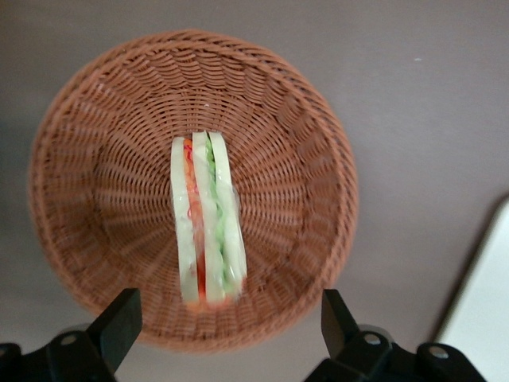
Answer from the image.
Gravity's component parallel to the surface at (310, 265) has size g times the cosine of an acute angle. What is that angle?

around 30°

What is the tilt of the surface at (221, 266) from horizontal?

around 38°

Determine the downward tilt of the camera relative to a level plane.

around 80°

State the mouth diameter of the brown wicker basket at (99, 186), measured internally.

around 275 mm

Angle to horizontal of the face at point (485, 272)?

around 1°

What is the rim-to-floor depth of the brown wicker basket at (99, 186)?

around 45 mm

